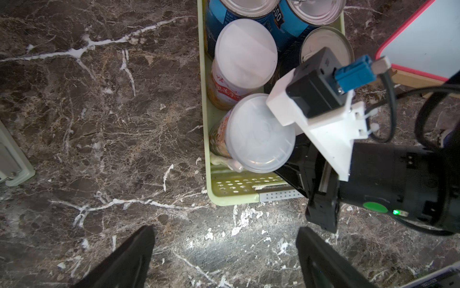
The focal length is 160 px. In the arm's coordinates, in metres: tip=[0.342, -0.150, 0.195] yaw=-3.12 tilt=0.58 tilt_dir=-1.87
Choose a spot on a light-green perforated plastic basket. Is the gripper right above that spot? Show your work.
Light-green perforated plastic basket: pixel (234, 186)
Going straight down, the gripper lands at: (208, 195)
Offset right in the picture ≈ 0.041 m
Offset up in the picture ≈ 0.003 m
Picture right, in the arm's axes = (cos(yaw), sin(yaw)) = (cos(-3.12), sin(-3.12)) = (-1.000, -0.022)
Picture up, in the arm's axes = (-sin(yaw), cos(yaw)) = (0.022, -1.000)
Move = offset right × picture right + offset up × picture up = 0.041 × (-1.000, -0.022) + 0.003 × (0.022, -1.000) = (-0.041, -0.004) m
Target = tip + move = (0.342, -0.150) + (-0.041, -0.004) = (0.301, -0.154) m
Distance to move = √((-0.041)² + (-0.004)²) = 0.041 m
Lined up (within 0.02 m)? 0.041 ≥ 0.02, so no
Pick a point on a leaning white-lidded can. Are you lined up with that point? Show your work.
Leaning white-lidded can: pixel (259, 131)
Going straight down, the gripper lands at: (208, 195)
Offset right in the picture ≈ 0.037 m
Offset up in the picture ≈ 0.062 m
Picture right, in the arm's axes = (cos(yaw), sin(yaw)) = (cos(-3.12), sin(-3.12)) = (-1.000, -0.022)
Picture up, in the arm's axes = (-sin(yaw), cos(yaw)) = (0.022, -1.000)
Move = offset right × picture right + offset up × picture up = 0.037 × (-1.000, -0.022) + 0.062 × (0.022, -1.000) = (-0.036, -0.063) m
Target = tip + move = (0.342, -0.150) + (-0.036, -0.063) = (0.306, -0.213) m
Distance to move = √((-0.036)² + (-0.063)²) = 0.073 m
Lined up (within 0.02 m)? 0.073 ≥ 0.02, so no
